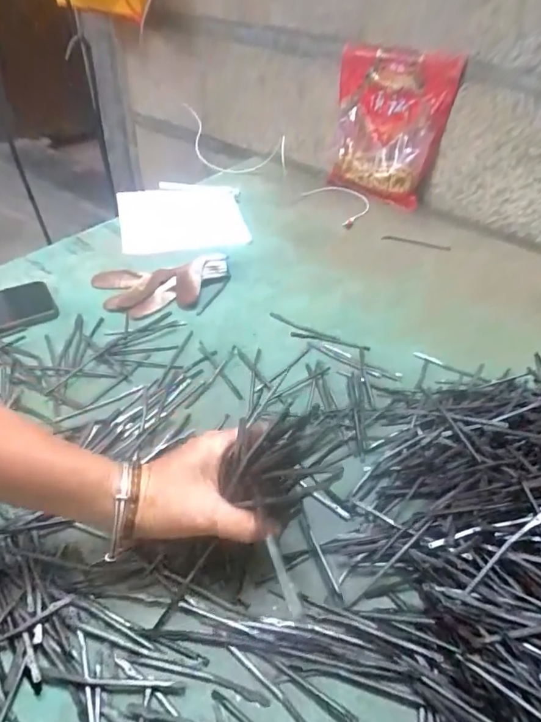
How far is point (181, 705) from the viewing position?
0.28 m

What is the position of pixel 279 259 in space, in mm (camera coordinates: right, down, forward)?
(14, -153, 659)

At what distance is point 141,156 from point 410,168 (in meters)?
0.84

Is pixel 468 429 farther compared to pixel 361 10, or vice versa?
pixel 361 10

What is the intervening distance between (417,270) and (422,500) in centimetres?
39.9

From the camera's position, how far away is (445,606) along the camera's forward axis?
29.5cm

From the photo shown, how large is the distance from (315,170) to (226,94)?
0.28 meters

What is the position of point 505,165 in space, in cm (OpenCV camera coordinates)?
(39.2, -32.7, 72.9)

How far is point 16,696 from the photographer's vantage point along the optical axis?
272mm

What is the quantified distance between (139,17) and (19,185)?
4.200ft

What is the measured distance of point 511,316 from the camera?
63.5cm

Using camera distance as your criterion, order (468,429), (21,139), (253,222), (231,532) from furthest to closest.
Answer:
(21,139) > (253,222) > (468,429) > (231,532)

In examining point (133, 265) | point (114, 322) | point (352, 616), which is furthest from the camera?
point (133, 265)

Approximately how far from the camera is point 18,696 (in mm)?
272

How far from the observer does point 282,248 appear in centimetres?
68.8

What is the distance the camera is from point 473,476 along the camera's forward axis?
1.196ft

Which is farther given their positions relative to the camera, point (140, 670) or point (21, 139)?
point (21, 139)

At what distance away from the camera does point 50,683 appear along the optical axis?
0.917 feet

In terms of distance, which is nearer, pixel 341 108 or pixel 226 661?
pixel 226 661

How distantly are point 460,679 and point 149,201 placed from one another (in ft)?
2.60

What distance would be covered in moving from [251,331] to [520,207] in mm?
543

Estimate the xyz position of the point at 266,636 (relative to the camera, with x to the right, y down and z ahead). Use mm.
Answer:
(-3, 192, 304)

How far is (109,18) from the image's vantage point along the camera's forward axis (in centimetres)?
101.7
